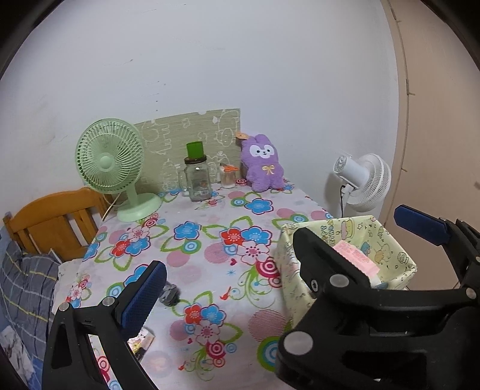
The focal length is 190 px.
To push the purple plush bunny closer to the white floor fan at (362, 179), which way in the camera image should the gripper shove it, left or right?
a) right
b) left

a

The arm must reach the purple plush bunny, starting from the white floor fan at (362, 179); which direction across the image is that, left or right?
a) left
b) right

a

If I tell someone to run a cable straight from the camera to one object, which needs more cable, the white floor fan at (362, 179) or the green desk fan at (109, 159)?
a) the white floor fan
b) the green desk fan

a

Would a student be correct in claiming the camera is closer to the purple plush bunny than to the green desk fan at (109, 159)?
a) yes
b) no

b

